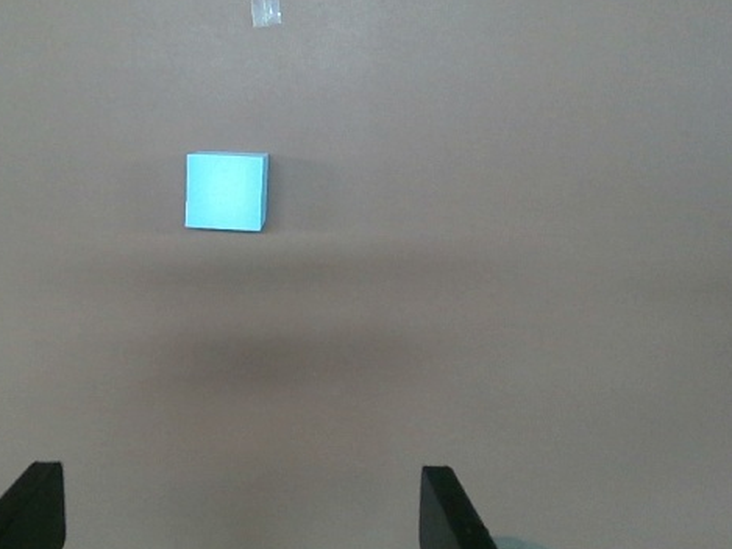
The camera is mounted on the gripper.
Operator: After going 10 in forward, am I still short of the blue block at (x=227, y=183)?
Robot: yes
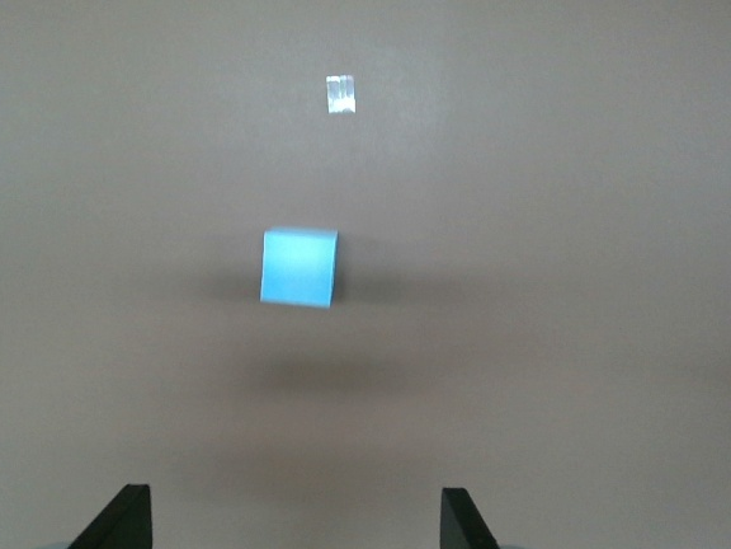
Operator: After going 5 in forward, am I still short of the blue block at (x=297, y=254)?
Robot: yes
